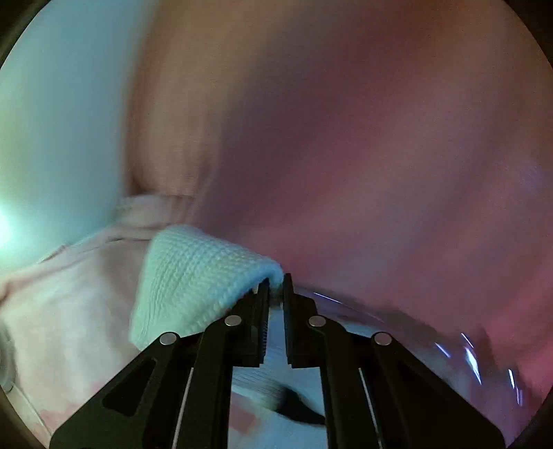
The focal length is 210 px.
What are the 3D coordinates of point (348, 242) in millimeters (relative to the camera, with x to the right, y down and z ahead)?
(87, 18, 244)

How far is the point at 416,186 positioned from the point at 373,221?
0.208 feet

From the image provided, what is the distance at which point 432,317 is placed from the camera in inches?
11.05

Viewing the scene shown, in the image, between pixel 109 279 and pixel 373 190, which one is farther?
pixel 109 279

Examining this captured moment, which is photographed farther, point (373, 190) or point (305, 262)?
point (305, 262)

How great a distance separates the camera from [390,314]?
310 millimetres

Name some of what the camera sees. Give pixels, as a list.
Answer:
- knit (194,276)

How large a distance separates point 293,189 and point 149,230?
268 millimetres

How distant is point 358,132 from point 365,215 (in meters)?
0.089

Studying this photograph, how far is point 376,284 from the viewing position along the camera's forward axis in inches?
10.76

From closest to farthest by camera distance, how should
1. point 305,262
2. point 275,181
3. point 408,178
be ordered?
point 408,178, point 275,181, point 305,262

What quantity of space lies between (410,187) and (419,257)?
0.111 meters

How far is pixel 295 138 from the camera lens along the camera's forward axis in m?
0.201

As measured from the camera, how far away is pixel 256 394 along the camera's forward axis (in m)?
0.217

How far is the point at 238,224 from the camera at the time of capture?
27.2cm

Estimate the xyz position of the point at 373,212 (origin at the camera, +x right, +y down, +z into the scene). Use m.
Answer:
(0.105, -0.016, 0.214)

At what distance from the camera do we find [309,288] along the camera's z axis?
1.008 feet

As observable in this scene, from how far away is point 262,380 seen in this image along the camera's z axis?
0.779 ft
